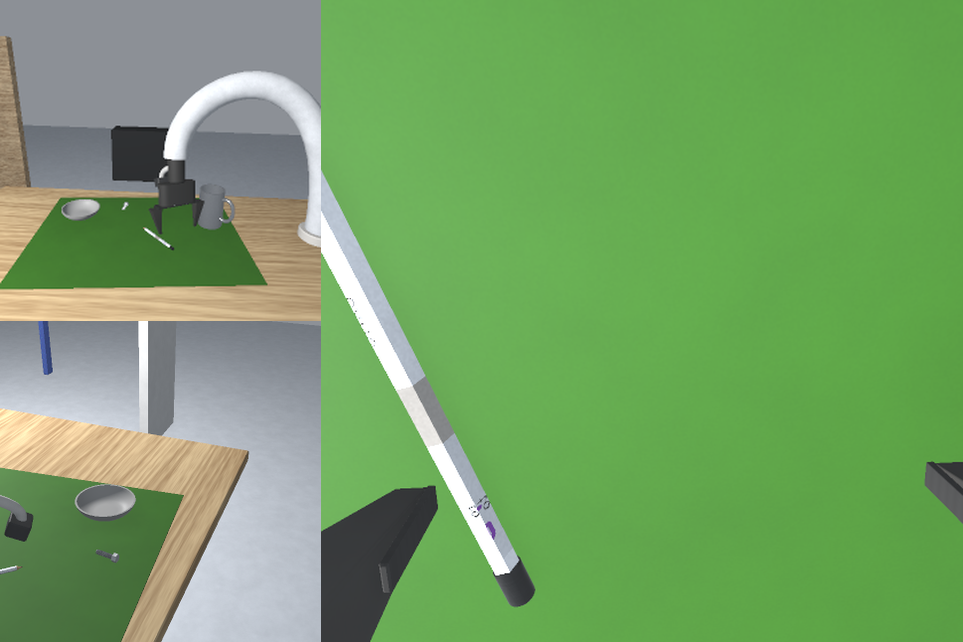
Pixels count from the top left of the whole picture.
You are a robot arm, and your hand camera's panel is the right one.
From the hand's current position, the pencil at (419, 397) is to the left.
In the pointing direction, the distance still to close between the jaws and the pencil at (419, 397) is 10 millimetres.
